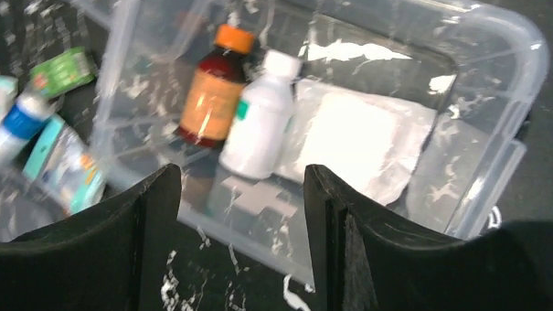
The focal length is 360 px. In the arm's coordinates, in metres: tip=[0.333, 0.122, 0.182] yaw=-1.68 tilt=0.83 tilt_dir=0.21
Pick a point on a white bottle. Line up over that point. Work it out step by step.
White bottle: pixel (265, 108)
Where the gripper would land: (302, 134)
Offset right in the picture ~ -0.027 m
Offset up in the picture ~ 0.020 m
Picture right, in the arm's axes = (cos(yaw), sin(yaw)) = (cos(-1.68), sin(-1.68)) = (-0.109, -0.994)
Picture up, in the arm's axes = (-sin(yaw), cos(yaw)) = (0.994, -0.109)
Move = offset right * picture right + offset up * picture up = -0.027 * (-0.109, -0.994) + 0.020 * (0.994, -0.109) = (0.023, 0.025) m
Goal = tip + move = (0.333, 0.122) + (0.023, 0.025) = (0.356, 0.147) m
Length of the move = sqrt(0.023**2 + 0.025**2) = 0.034 m
Lined up already (within 0.02 m)? 0.034 >= 0.02, so no
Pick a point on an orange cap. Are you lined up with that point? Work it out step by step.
Orange cap: pixel (233, 38)
Where the gripper would land: (302, 134)
Offset right in the picture ~ -0.055 m
Offset up in the picture ~ 0.073 m
Picture right, in the arm's axes = (cos(yaw), sin(yaw)) = (cos(-1.68), sin(-1.68)) = (-0.109, -0.994)
Picture up, in the arm's axes = (-sin(yaw), cos(yaw)) = (0.994, -0.109)
Move = offset right * picture right + offset up * picture up = -0.055 * (-0.109, -0.994) + 0.073 * (0.994, -0.109) = (0.079, 0.047) m
Goal = tip + move = (0.333, 0.122) + (0.079, 0.047) = (0.412, 0.169) m
Length of the move = sqrt(0.079**2 + 0.047**2) = 0.092 m
Lined up (within 0.02 m)? 0.092 >= 0.02, so no
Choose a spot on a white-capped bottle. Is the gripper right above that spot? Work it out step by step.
White-capped bottle: pixel (29, 112)
Where the gripper would land: (302, 134)
Offset right in the picture ~ -0.280 m
Offset up in the picture ~ 0.012 m
Picture right, in the arm's axes = (cos(yaw), sin(yaw)) = (cos(-1.68), sin(-1.68)) = (-0.109, -0.994)
Picture up, in the arm's axes = (-sin(yaw), cos(yaw)) = (0.994, -0.109)
Move = offset right * picture right + offset up * picture up = -0.280 * (-0.109, -0.994) + 0.012 * (0.994, -0.109) = (0.042, 0.277) m
Goal = tip + move = (0.333, 0.122) + (0.042, 0.277) = (0.375, 0.399) m
Length of the move = sqrt(0.042**2 + 0.277**2) = 0.280 m
Lined up (within 0.02 m)? 0.280 >= 0.02, so no
